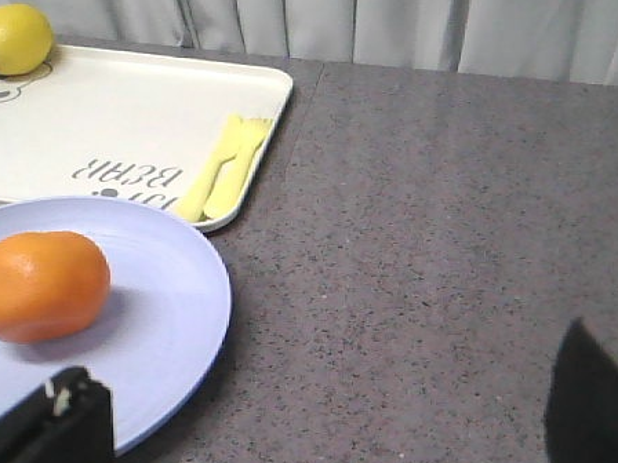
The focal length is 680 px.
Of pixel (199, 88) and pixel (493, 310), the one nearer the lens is pixel (493, 310).
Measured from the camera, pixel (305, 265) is 476 millimeters away.
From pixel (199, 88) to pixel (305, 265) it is 274 millimeters.
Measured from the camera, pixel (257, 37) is 737 millimeters away.
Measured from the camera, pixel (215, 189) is 531 millimeters away.
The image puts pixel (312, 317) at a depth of 437 millimeters.
